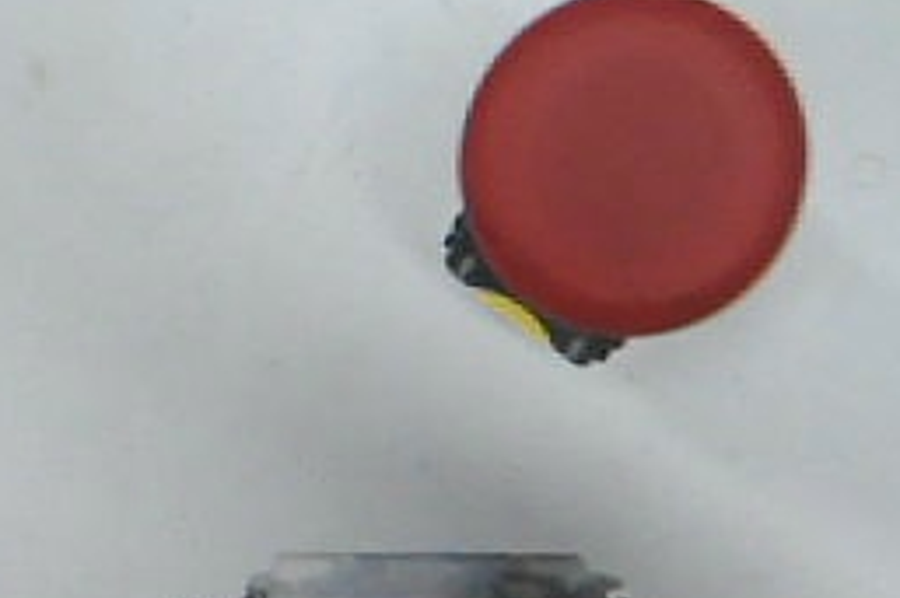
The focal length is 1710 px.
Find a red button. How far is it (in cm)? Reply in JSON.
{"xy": [632, 162], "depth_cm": 18.5}
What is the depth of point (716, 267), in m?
0.186
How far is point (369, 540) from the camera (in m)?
0.263
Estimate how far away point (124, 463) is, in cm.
26.2
